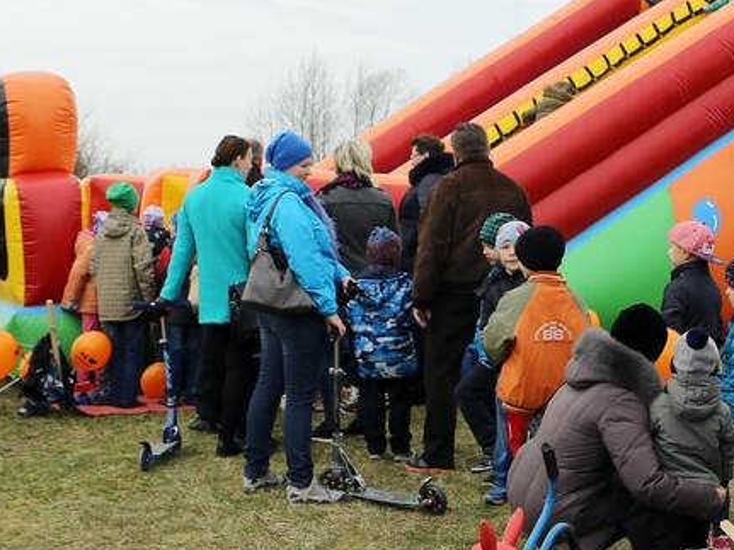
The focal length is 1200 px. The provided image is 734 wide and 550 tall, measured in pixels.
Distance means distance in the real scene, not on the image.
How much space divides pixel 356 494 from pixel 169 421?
56.5 inches

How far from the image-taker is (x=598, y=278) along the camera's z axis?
7.30 metres

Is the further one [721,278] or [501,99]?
[501,99]

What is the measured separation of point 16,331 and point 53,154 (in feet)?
4.00

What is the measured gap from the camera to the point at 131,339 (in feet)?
25.7

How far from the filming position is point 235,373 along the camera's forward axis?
6.33 meters

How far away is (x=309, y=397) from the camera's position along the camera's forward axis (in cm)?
541

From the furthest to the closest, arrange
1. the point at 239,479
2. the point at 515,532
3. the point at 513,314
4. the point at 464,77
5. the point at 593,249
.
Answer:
the point at 464,77, the point at 593,249, the point at 239,479, the point at 513,314, the point at 515,532

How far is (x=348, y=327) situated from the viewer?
249 inches

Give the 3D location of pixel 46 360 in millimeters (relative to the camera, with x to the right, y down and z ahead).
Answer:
(-1891, 499, 7671)

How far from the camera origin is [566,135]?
7.46 metres

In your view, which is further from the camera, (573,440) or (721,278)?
(721,278)

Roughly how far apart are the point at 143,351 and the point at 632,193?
3287 millimetres

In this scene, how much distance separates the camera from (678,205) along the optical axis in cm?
759

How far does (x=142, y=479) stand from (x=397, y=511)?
141 centimetres

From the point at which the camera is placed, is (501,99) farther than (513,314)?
Yes

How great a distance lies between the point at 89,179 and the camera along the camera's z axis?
8.86 meters

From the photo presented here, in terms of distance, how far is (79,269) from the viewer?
7817 millimetres

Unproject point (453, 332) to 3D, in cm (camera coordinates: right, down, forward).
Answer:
(43, 28, 595)

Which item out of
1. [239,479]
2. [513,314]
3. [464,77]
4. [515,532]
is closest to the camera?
[515,532]

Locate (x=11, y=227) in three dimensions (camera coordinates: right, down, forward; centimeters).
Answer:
(-233, -33, 847)

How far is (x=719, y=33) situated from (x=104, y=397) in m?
4.73

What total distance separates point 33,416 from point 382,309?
102 inches
